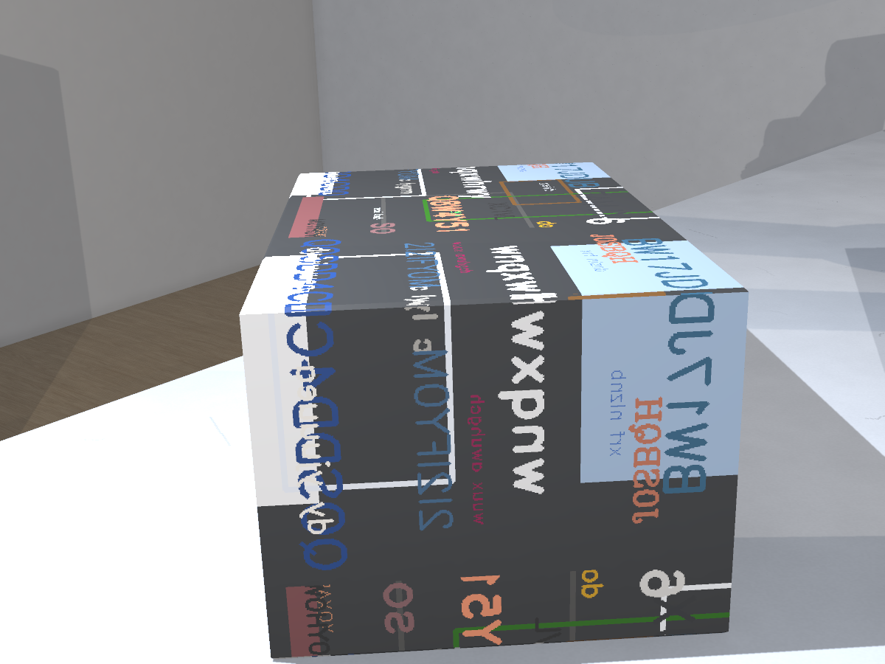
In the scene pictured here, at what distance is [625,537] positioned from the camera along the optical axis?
21.3cm

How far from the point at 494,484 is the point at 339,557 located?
0.034 meters

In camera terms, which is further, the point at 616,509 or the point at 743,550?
the point at 743,550

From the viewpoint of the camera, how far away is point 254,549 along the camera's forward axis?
261 millimetres

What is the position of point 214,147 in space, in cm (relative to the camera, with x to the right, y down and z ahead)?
(-83.6, -67.7, 393.9)

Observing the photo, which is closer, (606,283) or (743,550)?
(606,283)

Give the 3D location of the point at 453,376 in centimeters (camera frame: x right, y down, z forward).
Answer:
(0.2, 0.8, 20.1)

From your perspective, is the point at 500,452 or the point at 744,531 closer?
the point at 500,452

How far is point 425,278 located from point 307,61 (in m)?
4.245

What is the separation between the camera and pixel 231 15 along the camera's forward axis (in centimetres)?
391.2

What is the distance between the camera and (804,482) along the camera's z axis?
287mm

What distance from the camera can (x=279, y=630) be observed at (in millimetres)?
215

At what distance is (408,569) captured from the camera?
8.37 inches

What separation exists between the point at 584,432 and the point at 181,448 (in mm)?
156

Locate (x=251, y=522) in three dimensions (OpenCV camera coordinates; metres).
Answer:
(-0.049, 0.049, 0.274)

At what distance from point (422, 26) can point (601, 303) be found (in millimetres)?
3965

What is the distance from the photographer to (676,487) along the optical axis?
210 millimetres

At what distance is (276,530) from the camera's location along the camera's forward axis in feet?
0.684

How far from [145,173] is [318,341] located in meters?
3.678

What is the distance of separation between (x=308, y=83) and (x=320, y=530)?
4.259 metres

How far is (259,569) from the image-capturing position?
252 mm
